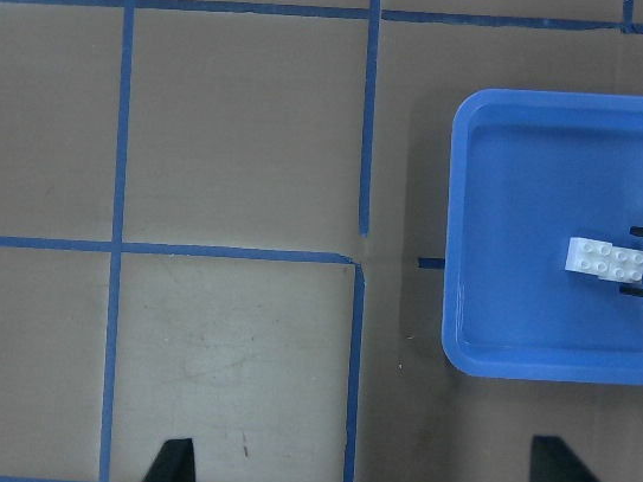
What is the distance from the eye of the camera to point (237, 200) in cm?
54.4

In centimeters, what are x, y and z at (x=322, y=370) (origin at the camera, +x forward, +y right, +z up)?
(54.0, 0.1, -12.7)

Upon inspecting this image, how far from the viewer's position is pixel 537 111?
0.519 m

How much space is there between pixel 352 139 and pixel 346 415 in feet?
0.893

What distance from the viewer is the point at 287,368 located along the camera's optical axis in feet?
1.775

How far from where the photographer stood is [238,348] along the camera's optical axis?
0.542 metres

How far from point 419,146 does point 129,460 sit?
423 millimetres

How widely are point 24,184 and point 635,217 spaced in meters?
0.603

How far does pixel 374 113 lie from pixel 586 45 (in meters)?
0.218

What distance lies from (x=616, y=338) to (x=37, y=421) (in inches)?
22.72

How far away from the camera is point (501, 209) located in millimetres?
538

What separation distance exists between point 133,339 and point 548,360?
402 millimetres

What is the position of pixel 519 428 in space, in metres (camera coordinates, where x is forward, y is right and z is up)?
(0.536, 0.194, -0.184)

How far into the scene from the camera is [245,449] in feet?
1.775

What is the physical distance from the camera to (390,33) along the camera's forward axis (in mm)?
543

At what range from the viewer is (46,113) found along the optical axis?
548mm

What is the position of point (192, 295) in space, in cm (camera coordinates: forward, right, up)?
(54.3, -12.8, -5.4)

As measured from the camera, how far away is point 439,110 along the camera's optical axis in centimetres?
54.1
